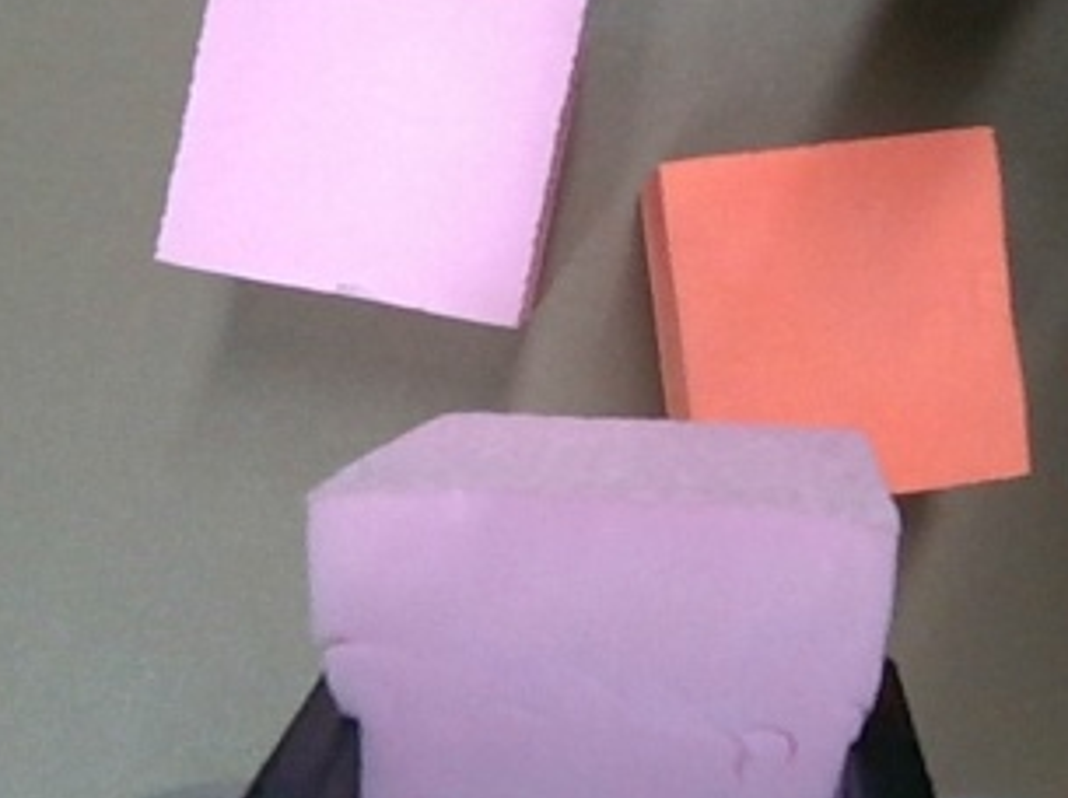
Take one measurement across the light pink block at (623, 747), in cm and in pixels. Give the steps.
Physical span ≈ 4.8 cm
Edge pixels: (362, 747), (849, 747)
Span in pixels = 849 - 362 = 487 px
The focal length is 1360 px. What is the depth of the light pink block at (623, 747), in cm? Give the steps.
Distance from the camera = focal length · physical span / span in pixels = 1360 · 4.8 / 487 = 13.4 cm
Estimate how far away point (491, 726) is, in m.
0.134
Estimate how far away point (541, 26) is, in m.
0.230
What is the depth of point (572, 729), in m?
0.134
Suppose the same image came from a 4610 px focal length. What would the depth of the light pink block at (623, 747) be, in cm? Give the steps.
Distance from the camera = focal length · physical span / span in pixels = 4610 · 4.8 / 487 = 45.4 cm
